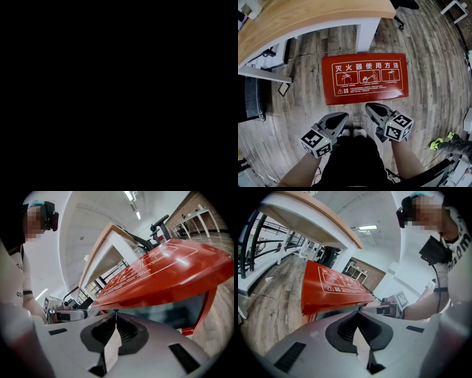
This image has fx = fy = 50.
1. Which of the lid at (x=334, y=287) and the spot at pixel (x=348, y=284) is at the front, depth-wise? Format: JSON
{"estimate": "lid at (x=334, y=287)"}
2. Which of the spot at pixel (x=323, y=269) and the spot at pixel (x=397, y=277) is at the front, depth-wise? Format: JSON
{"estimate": "spot at pixel (x=323, y=269)"}
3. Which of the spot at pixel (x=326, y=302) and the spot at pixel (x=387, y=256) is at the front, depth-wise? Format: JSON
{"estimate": "spot at pixel (x=326, y=302)"}
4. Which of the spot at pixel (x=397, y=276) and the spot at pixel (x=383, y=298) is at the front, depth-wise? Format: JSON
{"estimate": "spot at pixel (x=383, y=298)"}
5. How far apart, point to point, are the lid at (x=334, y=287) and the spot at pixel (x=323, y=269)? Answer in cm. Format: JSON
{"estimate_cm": 9.8}
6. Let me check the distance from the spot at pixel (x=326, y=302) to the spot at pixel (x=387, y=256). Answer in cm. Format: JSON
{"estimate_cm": 377.5}
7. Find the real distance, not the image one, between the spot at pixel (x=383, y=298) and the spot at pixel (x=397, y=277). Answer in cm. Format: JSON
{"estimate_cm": 289.6}
